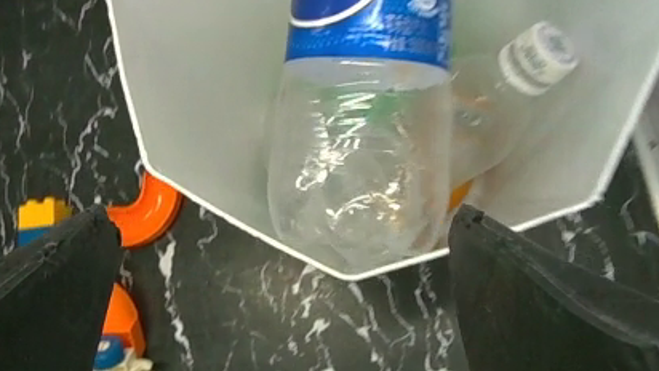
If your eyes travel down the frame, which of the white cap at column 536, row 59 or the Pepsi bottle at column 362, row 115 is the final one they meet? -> the Pepsi bottle
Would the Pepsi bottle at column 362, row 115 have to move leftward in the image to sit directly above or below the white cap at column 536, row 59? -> no
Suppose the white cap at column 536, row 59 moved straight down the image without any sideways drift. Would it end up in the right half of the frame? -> yes
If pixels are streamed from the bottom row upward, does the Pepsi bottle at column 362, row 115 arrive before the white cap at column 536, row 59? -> yes
